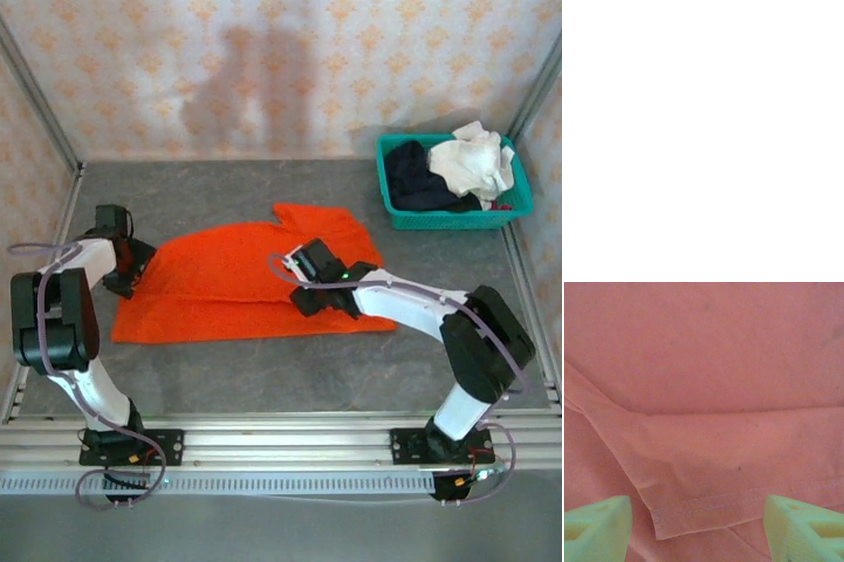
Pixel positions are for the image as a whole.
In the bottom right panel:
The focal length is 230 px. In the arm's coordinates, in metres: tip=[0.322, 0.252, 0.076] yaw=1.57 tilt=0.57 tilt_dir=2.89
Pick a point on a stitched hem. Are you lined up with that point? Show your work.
Stitched hem: pixel (741, 501)
Spot straight below the gripper: (684, 482)
Error right in the image ≈ 0.039 m
Error up in the image ≈ -0.014 m
Image right, in the arm's axes = (cos(yaw), sin(yaw)) = (cos(1.57), sin(1.57)) = (0.001, 1.000)
Image up, in the arm's axes = (-sin(yaw), cos(yaw)) = (-1.000, 0.001)
Move = error right × image right + error up × image up = 0.039 × (0.001, 1.000) + (-0.014) × (-1.000, 0.001) = (0.014, 0.039) m
Target = tip + move = (0.322, 0.252) + (0.014, 0.039) = (0.336, 0.291) m
Length of the move = √(0.014² + 0.039²) = 0.041 m
Lined up (within 0.02 m)? 0.041 ≥ 0.02, so no
